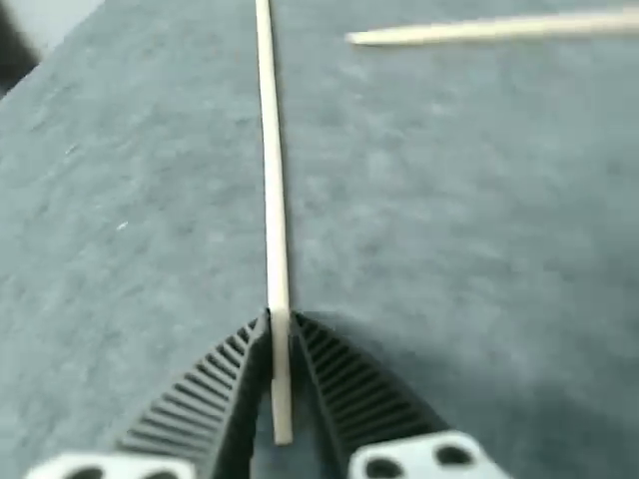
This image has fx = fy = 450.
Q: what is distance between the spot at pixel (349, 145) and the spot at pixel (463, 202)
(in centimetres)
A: 4.2 centimetres
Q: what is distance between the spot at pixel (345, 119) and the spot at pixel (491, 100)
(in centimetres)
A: 4.7 centimetres
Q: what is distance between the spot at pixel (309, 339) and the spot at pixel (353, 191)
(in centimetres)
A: 5.4 centimetres
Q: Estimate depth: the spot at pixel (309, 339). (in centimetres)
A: 10.6 centimetres
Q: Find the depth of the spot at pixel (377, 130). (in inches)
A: 5.9 inches
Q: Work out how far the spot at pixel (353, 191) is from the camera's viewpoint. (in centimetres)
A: 14.2 centimetres
